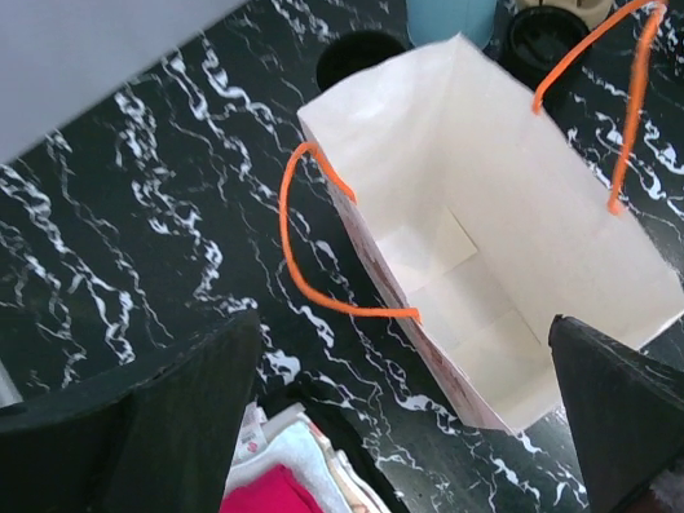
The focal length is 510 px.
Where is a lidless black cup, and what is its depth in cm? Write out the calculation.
Pixel: (360, 58)
Endpoints: (316, 71), (390, 35)
Span in pixels = √((390 − 316)² + (71 − 35)²) = 82 px
Real span ≈ 7.6 cm
Depth = focal length × real span / span in pixels = 510 × 7.6 / 82 = 47.3 cm
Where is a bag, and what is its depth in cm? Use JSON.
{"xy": [515, 244], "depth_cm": 42.6}
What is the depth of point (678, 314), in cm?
25.3
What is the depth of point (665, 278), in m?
0.260
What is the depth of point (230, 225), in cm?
56.4
